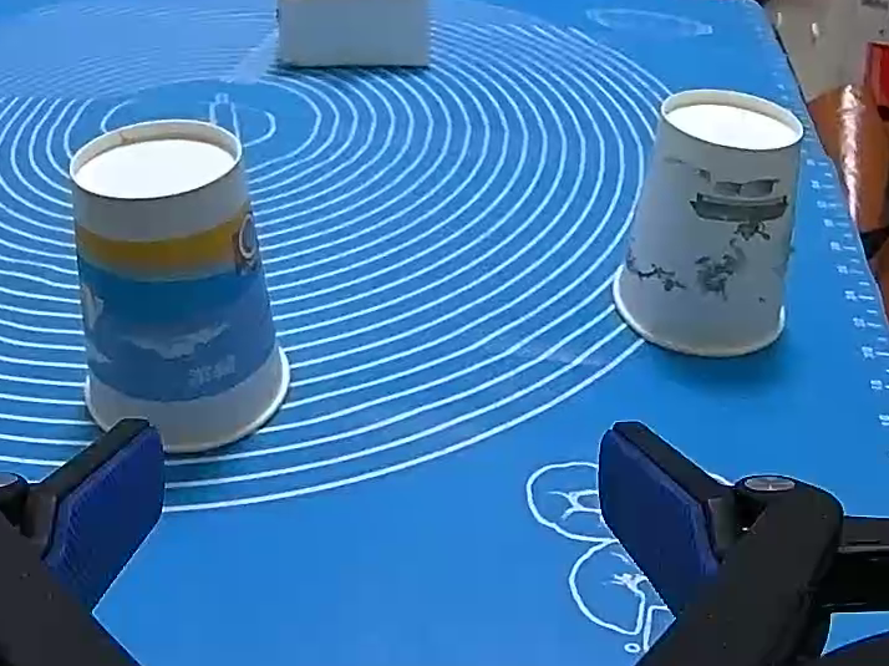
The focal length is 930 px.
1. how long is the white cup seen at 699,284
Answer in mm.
96 millimeters
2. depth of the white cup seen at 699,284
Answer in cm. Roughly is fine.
31 centimeters
